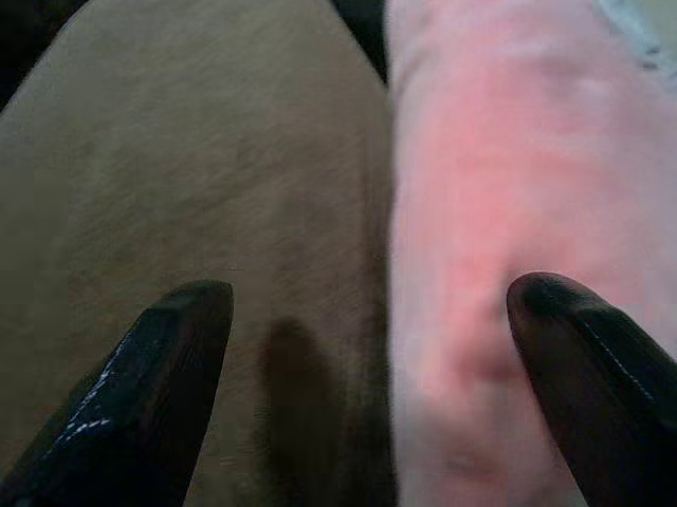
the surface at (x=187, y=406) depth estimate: 7 centimeters
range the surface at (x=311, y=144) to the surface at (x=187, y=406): 13 centimeters
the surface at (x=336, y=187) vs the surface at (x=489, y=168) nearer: The surface at (x=489, y=168)
